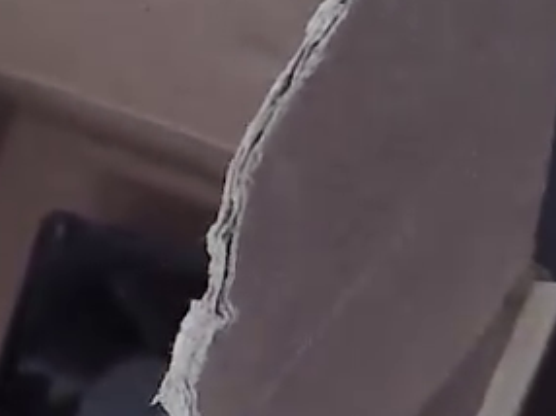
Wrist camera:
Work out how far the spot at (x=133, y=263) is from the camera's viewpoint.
26.1 cm.
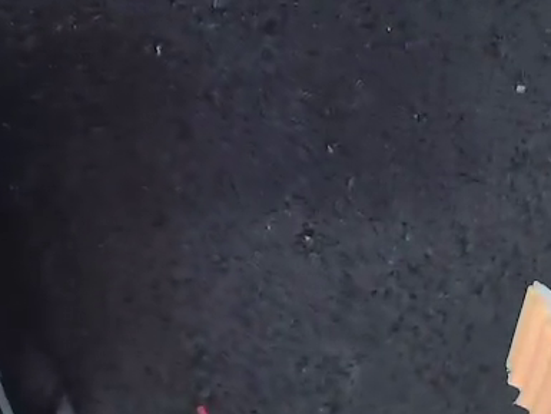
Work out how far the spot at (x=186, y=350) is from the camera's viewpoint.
14.1 cm.
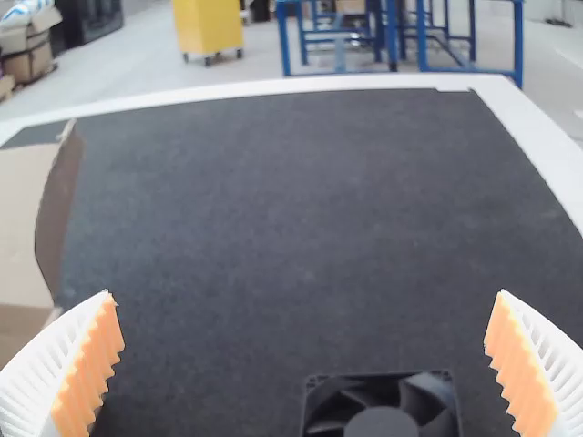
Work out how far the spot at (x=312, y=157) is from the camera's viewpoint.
66.2 cm.
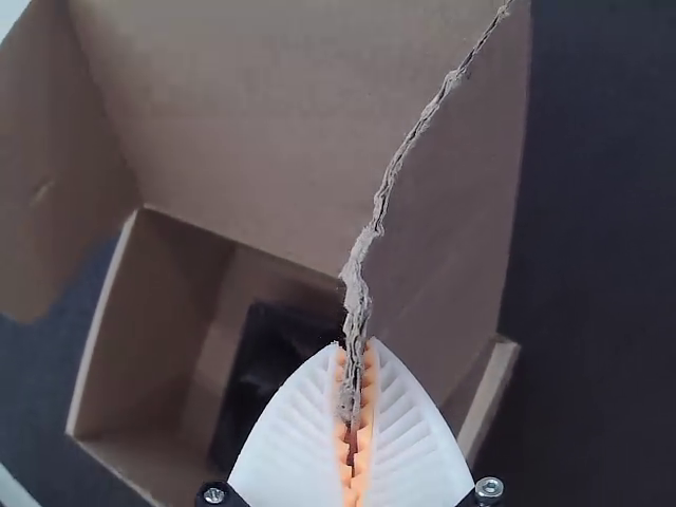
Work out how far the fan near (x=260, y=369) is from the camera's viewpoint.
27.7 cm.
